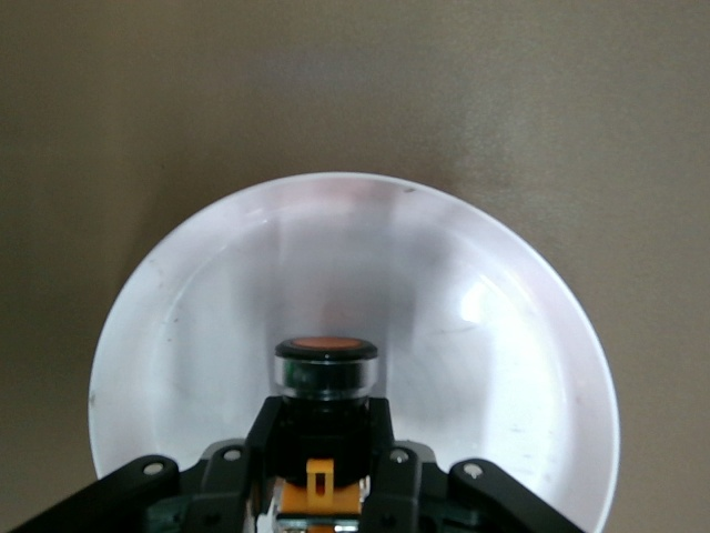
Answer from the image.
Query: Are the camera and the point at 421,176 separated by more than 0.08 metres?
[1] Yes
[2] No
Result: [1]
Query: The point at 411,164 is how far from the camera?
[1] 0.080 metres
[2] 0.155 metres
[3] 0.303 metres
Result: [2]
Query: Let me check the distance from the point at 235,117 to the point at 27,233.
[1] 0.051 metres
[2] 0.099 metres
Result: [2]
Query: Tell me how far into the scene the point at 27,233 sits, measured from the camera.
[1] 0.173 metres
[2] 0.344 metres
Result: [1]
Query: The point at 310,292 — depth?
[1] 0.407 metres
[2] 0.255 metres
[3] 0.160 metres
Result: [3]
